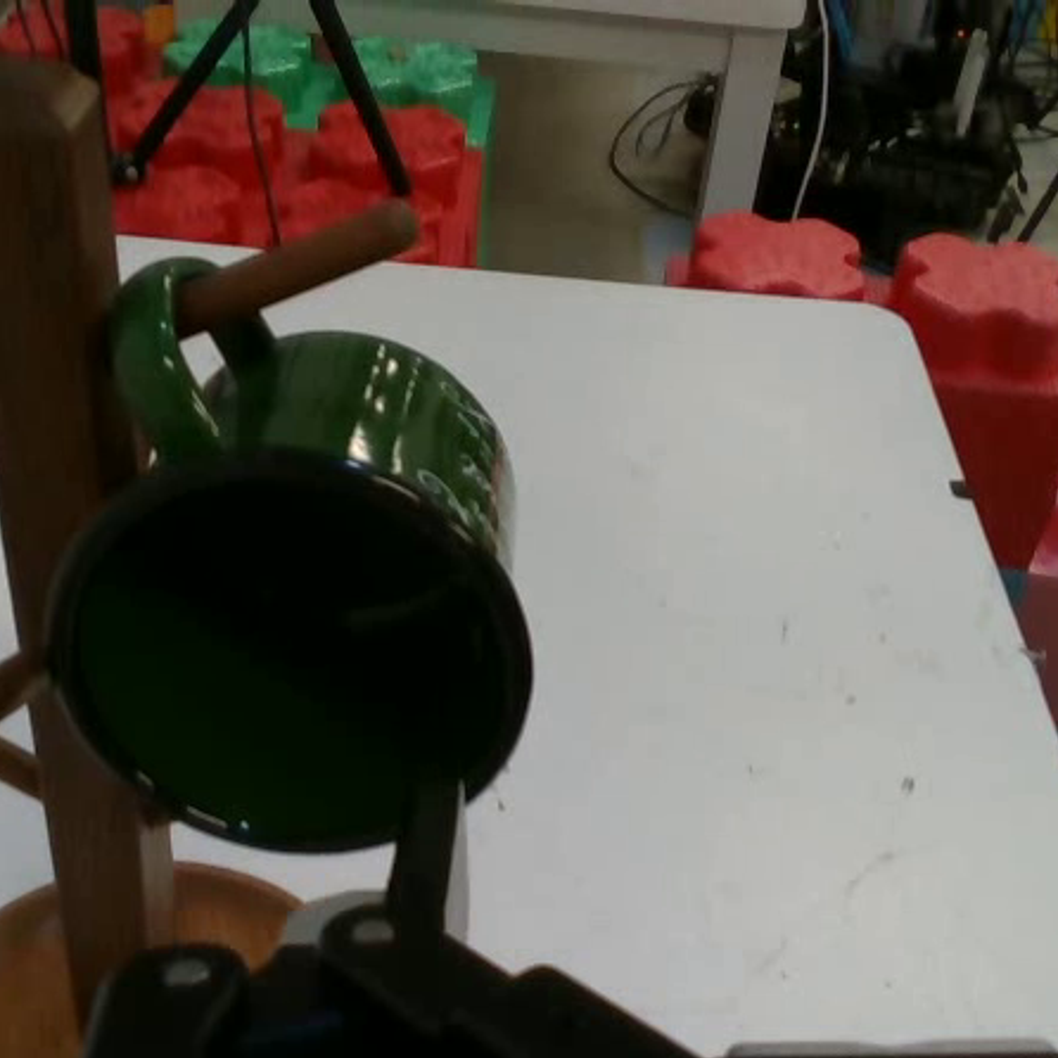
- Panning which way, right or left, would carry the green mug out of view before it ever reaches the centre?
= right
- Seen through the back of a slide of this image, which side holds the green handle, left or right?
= right
